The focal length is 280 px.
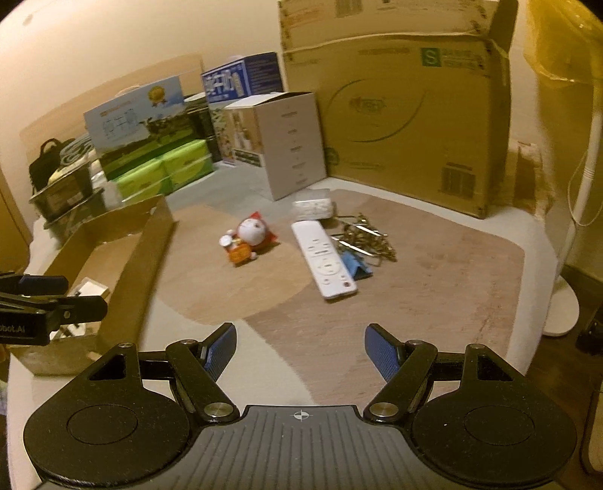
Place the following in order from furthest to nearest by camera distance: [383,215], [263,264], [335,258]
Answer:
[383,215], [263,264], [335,258]

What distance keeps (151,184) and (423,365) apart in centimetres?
69.6

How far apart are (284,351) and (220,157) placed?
0.68 m

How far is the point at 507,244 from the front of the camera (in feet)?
1.03

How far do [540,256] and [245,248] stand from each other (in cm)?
42.3

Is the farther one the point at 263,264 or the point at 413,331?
the point at 263,264

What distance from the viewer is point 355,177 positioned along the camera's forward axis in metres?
0.51

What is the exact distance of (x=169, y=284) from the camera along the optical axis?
365 mm

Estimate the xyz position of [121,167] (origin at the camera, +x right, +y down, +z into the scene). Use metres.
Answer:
(-0.453, -0.236, 0.584)

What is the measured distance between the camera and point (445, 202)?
40.1 cm

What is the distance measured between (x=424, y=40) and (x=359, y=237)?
296 mm

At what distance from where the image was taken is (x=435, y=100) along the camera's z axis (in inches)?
12.44

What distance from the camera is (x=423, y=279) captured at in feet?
0.99

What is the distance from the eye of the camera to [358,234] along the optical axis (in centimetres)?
35.3

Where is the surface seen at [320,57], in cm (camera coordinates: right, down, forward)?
(3.6, -35.7, 40.0)

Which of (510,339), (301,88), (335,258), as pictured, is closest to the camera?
(510,339)

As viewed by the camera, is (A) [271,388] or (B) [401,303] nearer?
(A) [271,388]

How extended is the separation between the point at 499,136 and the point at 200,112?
28.82 inches

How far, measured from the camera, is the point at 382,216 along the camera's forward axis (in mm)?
415

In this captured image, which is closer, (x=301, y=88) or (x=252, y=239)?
(x=252, y=239)

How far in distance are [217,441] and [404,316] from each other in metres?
0.25

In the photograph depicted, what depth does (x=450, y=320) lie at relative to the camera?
0.25 metres

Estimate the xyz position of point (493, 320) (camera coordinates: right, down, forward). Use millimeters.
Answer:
(199, 61, 235)
